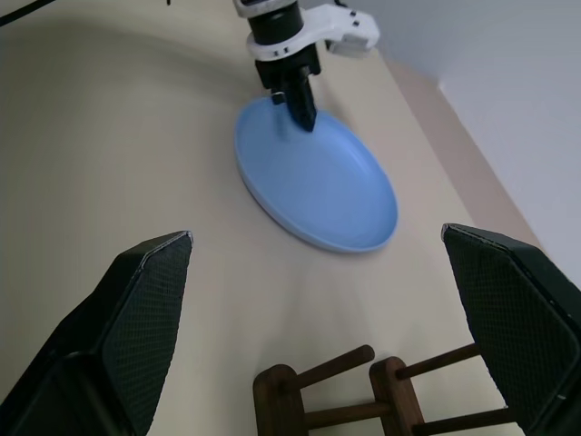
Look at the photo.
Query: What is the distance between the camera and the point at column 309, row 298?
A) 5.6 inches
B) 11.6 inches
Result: B)
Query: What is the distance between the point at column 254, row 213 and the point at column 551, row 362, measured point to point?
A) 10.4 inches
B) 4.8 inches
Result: A)
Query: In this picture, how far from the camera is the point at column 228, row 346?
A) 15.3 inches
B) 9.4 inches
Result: B)
